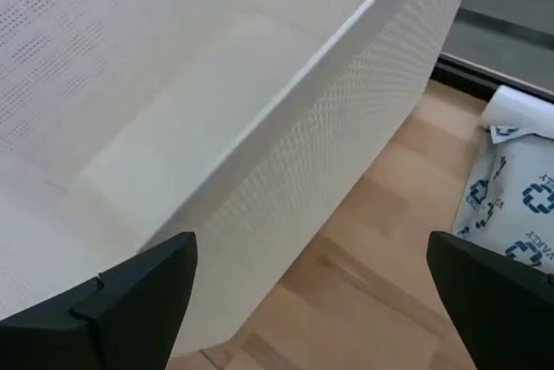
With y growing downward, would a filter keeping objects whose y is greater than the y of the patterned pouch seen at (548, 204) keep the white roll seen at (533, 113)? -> no
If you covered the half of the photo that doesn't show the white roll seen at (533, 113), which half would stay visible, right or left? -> right
